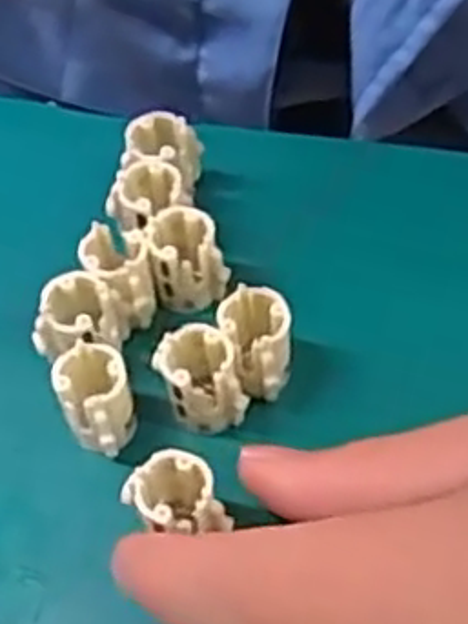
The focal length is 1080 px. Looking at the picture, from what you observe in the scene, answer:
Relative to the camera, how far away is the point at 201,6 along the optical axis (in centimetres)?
32.7

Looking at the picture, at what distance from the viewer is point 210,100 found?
37.1cm

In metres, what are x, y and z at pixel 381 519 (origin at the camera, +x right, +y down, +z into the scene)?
(0.021, 0.029, 0.155)

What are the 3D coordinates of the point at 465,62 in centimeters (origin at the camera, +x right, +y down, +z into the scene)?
(7.1, -7.7, 33.3)

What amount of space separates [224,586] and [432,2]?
0.20 meters

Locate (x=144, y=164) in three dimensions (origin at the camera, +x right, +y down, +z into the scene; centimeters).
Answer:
(-2.0, -3.3, 23.9)

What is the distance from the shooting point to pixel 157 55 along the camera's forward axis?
35.3 centimetres

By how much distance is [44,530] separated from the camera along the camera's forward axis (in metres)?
0.21

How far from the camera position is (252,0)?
1.053ft

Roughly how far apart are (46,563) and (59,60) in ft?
0.73

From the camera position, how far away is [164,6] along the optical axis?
0.33 metres

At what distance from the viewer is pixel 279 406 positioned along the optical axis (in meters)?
0.22

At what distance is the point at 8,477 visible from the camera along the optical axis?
22.1 cm

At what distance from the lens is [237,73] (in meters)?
0.35
